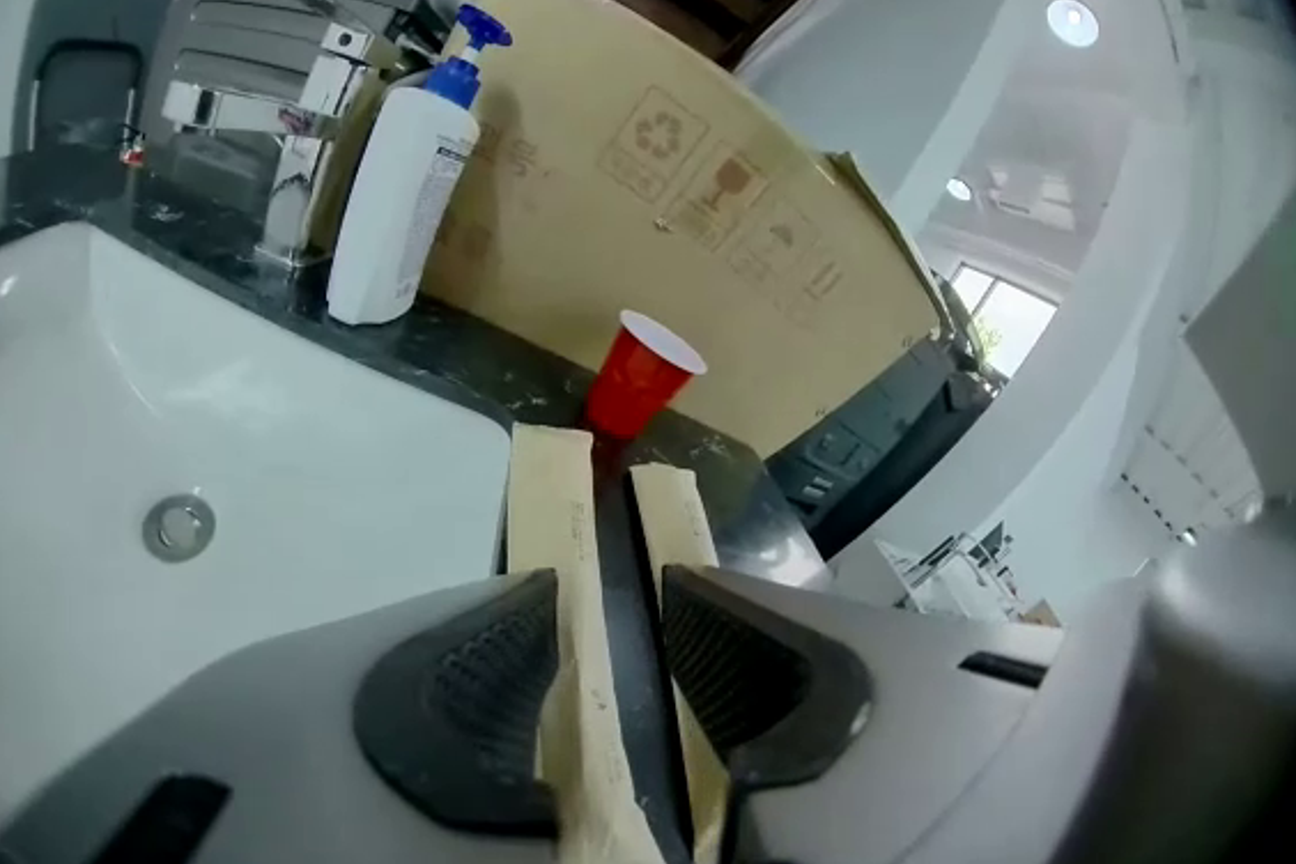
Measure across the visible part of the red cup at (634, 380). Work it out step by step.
Actual span: about 5.5 cm
Endpoints: (600, 365), (672, 397)
Span in the image = sqrt((672 - 600)^2 + (397 - 365)^2) = 79 px
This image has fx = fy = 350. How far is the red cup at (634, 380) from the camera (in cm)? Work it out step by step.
Depth = focal length * actual span / span in the image = 350 * 5.5 / 79 = 24.4 cm
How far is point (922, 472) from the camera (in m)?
0.873
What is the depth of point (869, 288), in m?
0.266
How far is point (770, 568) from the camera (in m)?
0.230
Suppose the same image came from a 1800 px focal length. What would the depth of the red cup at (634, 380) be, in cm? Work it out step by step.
Depth = focal length * actual span / span in the image = 1800 * 5.5 / 79 = 125.3 cm
